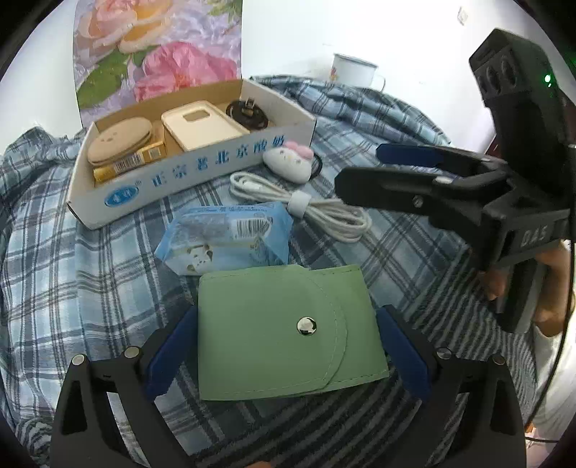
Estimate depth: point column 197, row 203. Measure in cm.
16.8

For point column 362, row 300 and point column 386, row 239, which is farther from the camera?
point column 386, row 239

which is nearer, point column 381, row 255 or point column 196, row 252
point column 196, row 252

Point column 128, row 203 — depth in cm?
14.3

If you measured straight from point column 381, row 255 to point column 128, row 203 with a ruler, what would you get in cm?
20.7

